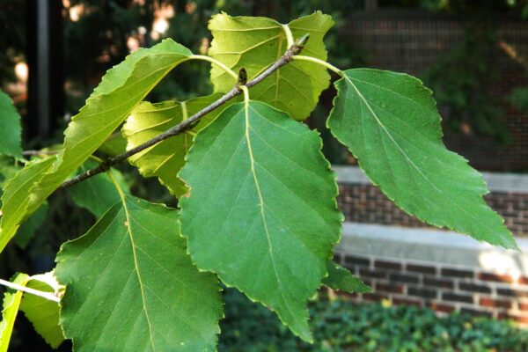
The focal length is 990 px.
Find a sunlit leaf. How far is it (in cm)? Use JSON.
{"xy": [262, 209], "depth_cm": 31.6}
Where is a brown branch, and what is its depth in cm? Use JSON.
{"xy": [191, 120], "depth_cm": 35.5}
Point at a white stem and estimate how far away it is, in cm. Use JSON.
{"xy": [320, 63], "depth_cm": 36.8}
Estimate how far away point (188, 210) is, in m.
0.32
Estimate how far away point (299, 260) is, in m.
0.31
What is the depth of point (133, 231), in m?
0.36
